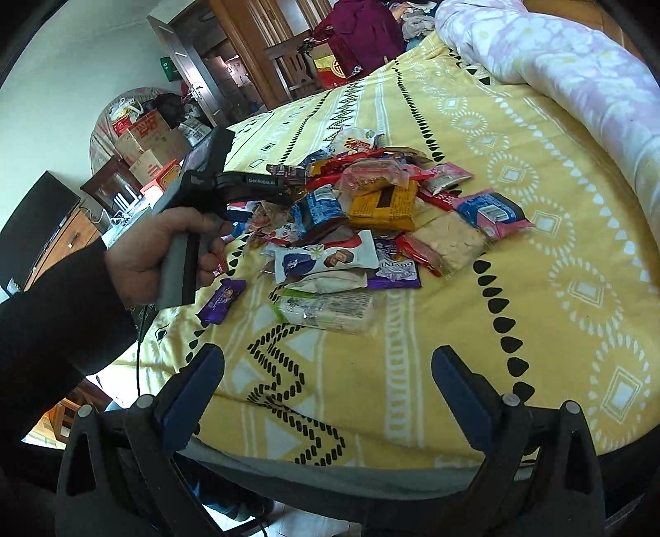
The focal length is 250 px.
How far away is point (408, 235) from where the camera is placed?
0.241 metres

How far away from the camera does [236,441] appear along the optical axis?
18.4cm

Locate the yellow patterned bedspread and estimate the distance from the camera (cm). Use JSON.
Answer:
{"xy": [515, 256], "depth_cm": 18.7}

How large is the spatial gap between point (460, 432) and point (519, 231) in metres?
0.197

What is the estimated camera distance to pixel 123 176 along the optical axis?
1363 millimetres

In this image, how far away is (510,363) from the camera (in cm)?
12.9

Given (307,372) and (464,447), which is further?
(307,372)

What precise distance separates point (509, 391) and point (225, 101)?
9.774 feet

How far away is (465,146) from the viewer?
319mm

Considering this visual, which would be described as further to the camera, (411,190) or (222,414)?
(411,190)

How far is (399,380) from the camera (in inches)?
6.45

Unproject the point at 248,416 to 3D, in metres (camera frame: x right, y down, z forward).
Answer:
(-0.072, 0.126, 0.196)

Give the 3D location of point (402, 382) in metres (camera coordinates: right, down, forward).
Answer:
(0.051, 0.075, 0.162)

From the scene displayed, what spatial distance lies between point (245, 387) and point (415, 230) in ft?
0.712

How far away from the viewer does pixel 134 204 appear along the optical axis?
1.314 meters

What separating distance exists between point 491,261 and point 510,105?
1.192 ft

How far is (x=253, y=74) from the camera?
153.5cm

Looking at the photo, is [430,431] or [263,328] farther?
[263,328]
